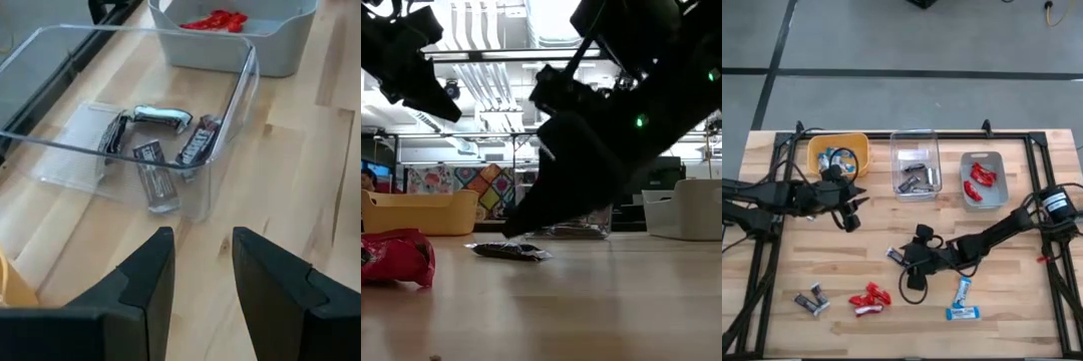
> What's the camera depth reading for the spot at pixel (7, 102)? Tell me briefly.
32.8 cm, roughly.
> depth from camera for the spot at pixel (227, 79)
Tell me briefly.
41.2 cm from the camera.
> Camera distance of the spot at pixel (276, 189)? Tell me briefly.
Roughly 31.0 cm.
